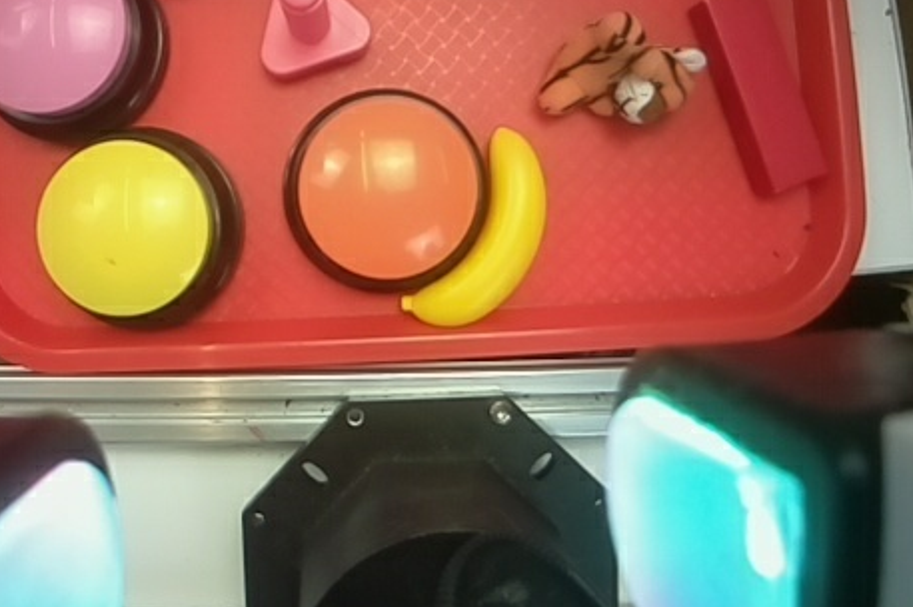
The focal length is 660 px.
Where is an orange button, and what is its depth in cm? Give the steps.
Pixel: (388, 186)
Opposite edges: (385, 90), (385, 290)
Size in pixels = 290 - 90 = 200 px
Real size: about 8.1 cm
Distance from the camera = focal length * real size / size in pixels = 660 * 8.1 / 200 = 26.7 cm
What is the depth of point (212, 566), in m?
0.285
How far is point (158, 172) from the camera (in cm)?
26.0
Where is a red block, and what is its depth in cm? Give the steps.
Pixel: (758, 90)
Opposite edges: (723, 104), (794, 78)
Size in pixels = sqrt((794 - 723)^2 + (104 - 78)^2) = 76 px
Real size: about 3.3 cm
Distance from the camera = focal length * real size / size in pixels = 660 * 3.3 / 76 = 28.7 cm
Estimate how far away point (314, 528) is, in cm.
25.6
